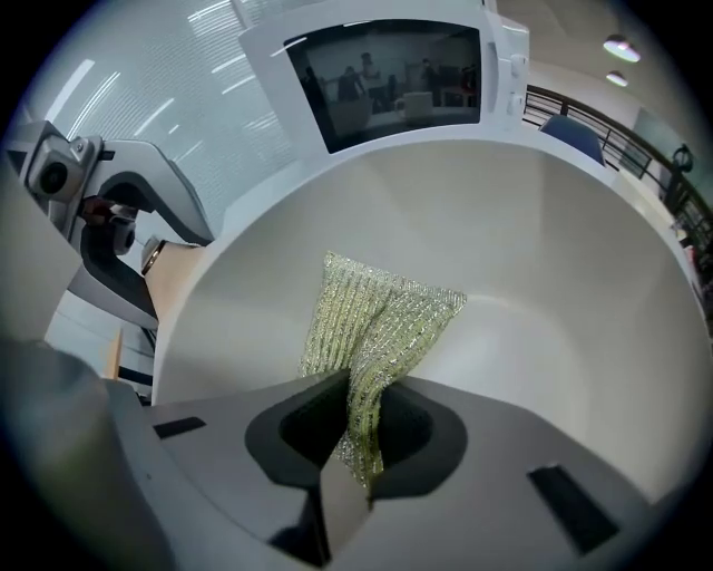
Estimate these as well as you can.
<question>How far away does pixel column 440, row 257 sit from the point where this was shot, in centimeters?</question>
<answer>11.6 cm</answer>
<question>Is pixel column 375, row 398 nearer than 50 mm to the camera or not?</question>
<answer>no</answer>
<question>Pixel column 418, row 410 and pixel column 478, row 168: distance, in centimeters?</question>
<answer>13.7 cm</answer>
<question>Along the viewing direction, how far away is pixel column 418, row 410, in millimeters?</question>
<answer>60 mm</answer>
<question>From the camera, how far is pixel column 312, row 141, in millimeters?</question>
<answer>185 mm</answer>
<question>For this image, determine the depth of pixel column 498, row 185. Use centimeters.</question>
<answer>8.1 cm</answer>
